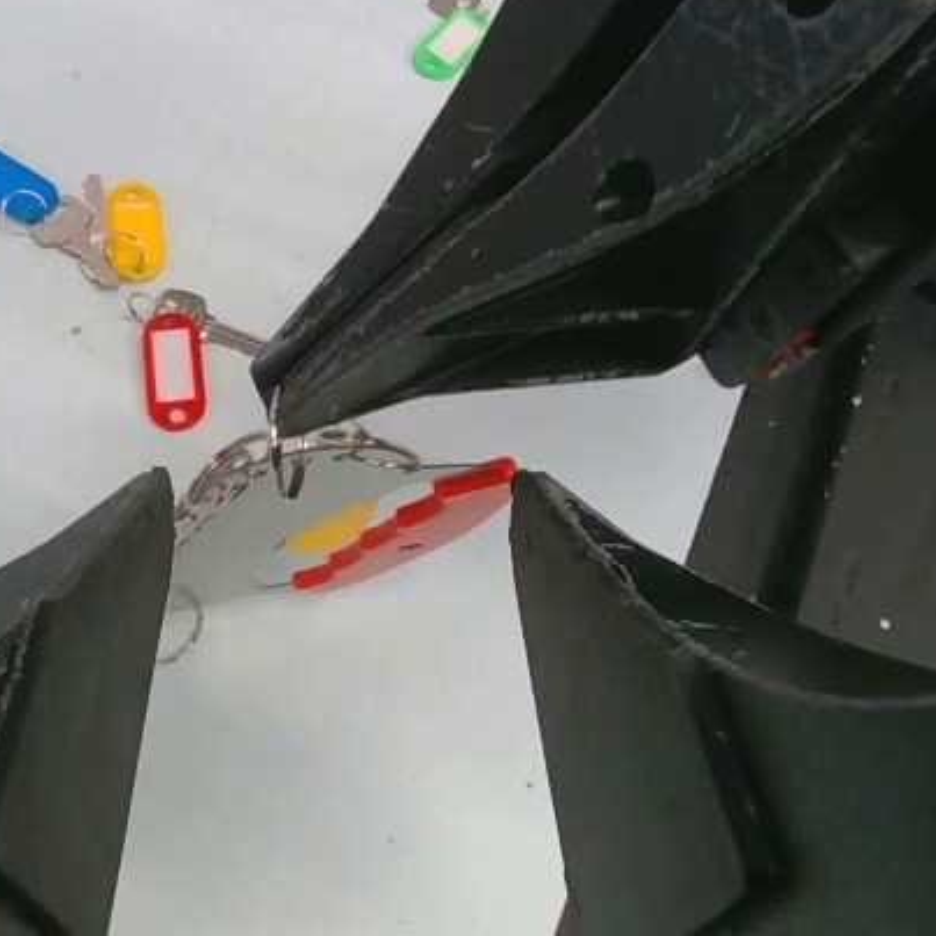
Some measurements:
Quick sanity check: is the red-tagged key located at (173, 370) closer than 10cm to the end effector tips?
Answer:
no
